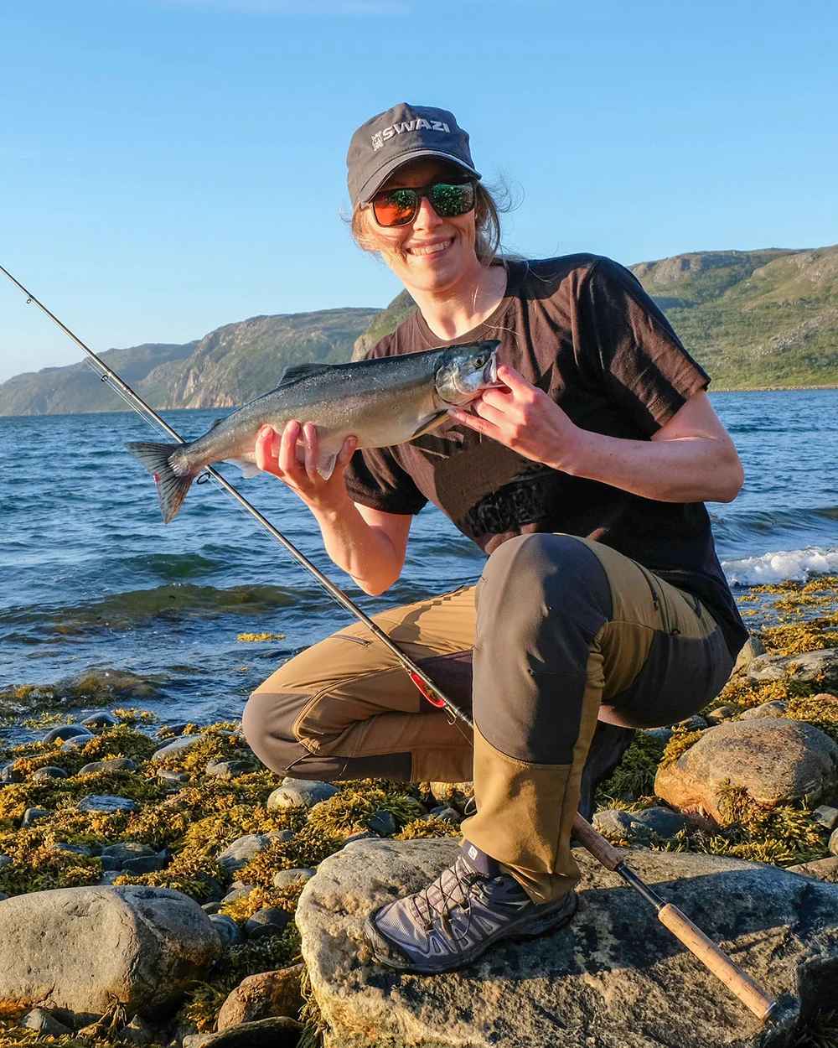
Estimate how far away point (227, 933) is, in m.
4.164
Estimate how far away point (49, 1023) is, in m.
3.572
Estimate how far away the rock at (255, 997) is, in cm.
355.9
